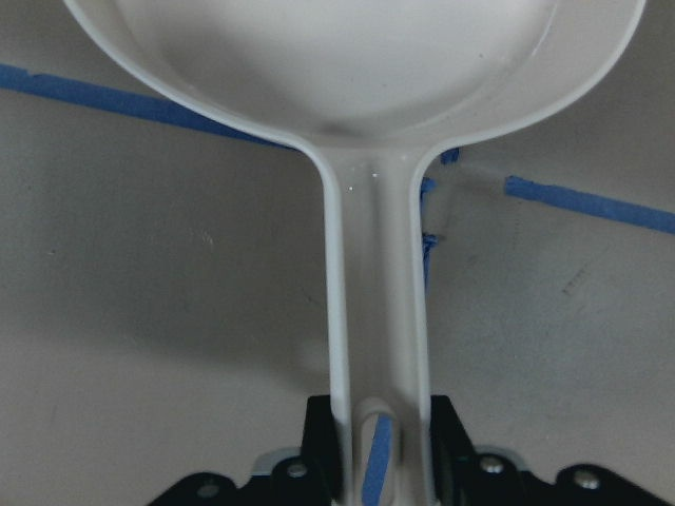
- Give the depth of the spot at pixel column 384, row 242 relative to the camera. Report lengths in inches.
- 6.2 in
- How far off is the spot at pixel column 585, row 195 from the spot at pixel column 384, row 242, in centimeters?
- 13.1 cm
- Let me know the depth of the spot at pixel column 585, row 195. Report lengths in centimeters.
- 23.5 cm
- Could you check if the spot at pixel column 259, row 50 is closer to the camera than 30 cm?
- Yes
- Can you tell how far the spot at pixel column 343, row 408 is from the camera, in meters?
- 0.139 m
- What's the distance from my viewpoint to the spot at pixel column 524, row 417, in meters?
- 0.244 m
